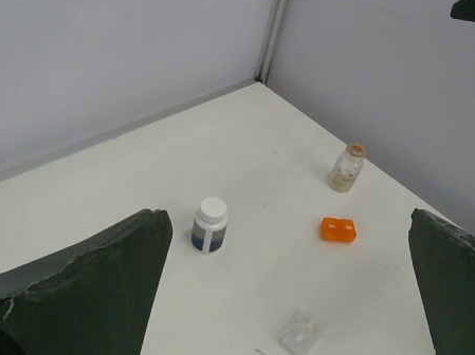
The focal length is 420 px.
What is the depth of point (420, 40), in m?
0.795
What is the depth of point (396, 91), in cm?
86.8
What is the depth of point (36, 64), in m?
0.607
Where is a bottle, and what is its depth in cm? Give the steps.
Pixel: (212, 218)
Endpoints: (193, 222), (226, 228)
Size in pixels = √((226 - 193)² + (228 - 222)²) = 34 px
Physical size ≈ 4.8 cm
Distance from the camera = focal length × physical size / size in pixels = 420 × 4.8 / 34 = 59.3 cm
